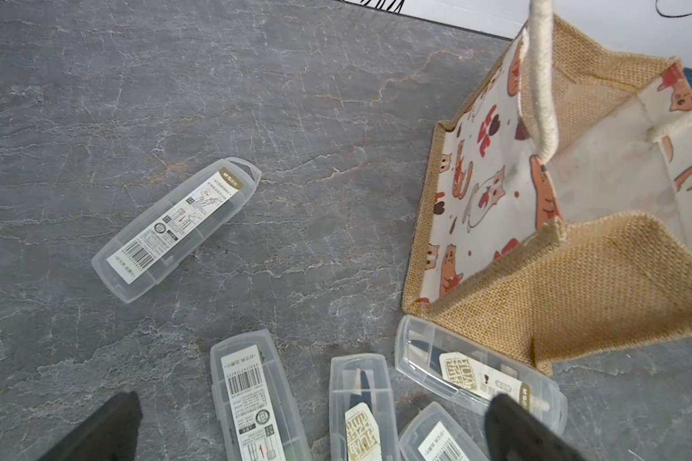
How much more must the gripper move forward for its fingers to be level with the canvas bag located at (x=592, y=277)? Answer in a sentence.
The axial distance from the jaws to the canvas bag located at (x=592, y=277) is 4.9 inches.
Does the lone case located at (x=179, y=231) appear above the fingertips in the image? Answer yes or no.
Yes.
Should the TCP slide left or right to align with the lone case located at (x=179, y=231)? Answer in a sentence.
The side of the gripper that the lone case located at (x=179, y=231) is on is the left.
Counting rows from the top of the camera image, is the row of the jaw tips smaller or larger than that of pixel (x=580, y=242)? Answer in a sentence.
The row number is larger for the jaw tips.
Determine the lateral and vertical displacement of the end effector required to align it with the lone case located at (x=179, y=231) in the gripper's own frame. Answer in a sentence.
To center the lone case located at (x=179, y=231) on the tool axis, the gripper moves 3.9 inches left and 2.1 inches down.
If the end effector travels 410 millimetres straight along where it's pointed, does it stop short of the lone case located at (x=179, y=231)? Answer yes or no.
no
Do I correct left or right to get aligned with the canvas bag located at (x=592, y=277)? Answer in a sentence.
Relative to the gripper, the canvas bag located at (x=592, y=277) is on the right.
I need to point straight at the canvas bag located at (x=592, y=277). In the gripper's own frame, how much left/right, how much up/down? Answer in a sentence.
The sideways and vertical offset from the gripper's axis to the canvas bag located at (x=592, y=277) is 7.1 inches right and 2.3 inches down.
